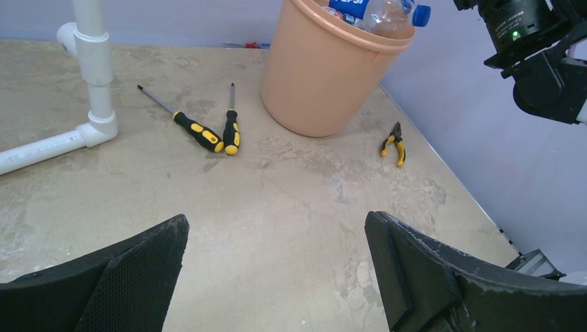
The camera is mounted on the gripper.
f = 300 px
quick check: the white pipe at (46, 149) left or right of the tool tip Left.
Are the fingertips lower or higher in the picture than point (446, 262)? Higher.
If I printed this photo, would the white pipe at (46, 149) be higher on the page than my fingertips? Yes.
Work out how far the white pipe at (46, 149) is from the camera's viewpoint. Approx. 38.8 centimeters.
